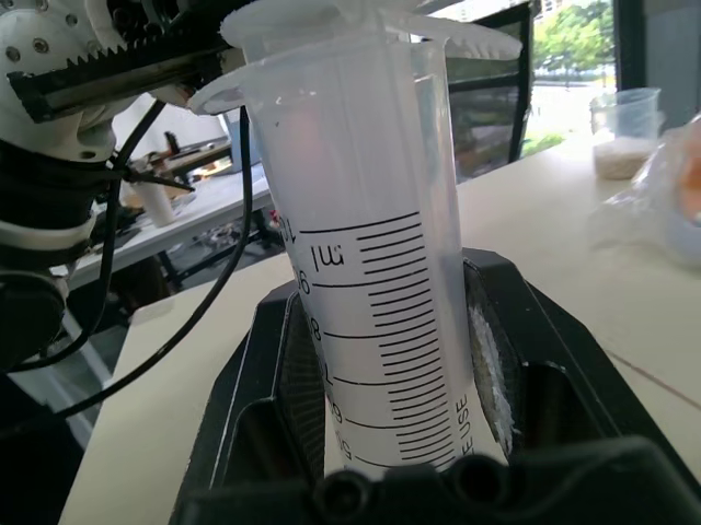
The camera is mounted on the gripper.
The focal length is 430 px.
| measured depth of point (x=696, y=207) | 305mm. |
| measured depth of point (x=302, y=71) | 65mm. |
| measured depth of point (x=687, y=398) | 215mm. |
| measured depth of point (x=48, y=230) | 217mm. |
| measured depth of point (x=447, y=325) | 76mm. |
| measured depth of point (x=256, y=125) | 73mm. |
